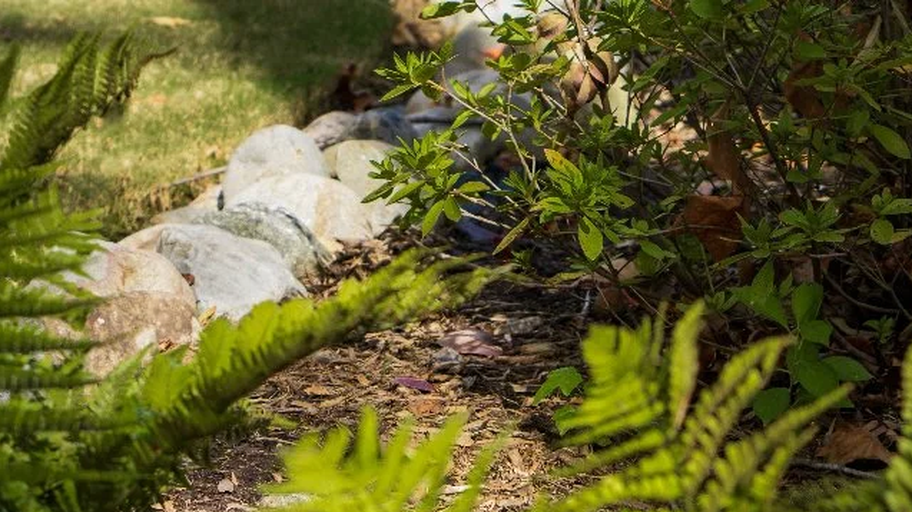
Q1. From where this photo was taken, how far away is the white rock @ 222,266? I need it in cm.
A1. 305 centimeters

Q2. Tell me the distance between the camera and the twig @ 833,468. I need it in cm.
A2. 236 centimeters

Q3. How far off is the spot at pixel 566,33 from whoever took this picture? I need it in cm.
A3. 246 centimeters

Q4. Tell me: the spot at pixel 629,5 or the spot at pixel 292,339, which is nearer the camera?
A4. the spot at pixel 292,339

